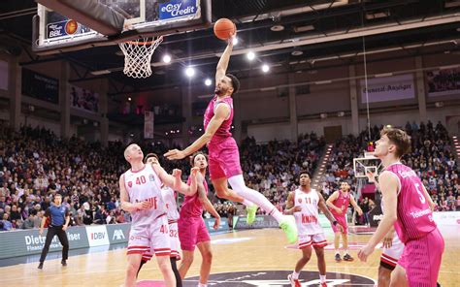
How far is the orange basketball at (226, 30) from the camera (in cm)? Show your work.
Edge pixels: (213, 29), (236, 29)
True span ≈ 27.6 cm
Span in pixels = 236 - 213 = 23 px
Focal length ≈ 460 px
Distance = focal length · true span / span in pixels = 460 · 27.6 / 23 = 552.0 cm
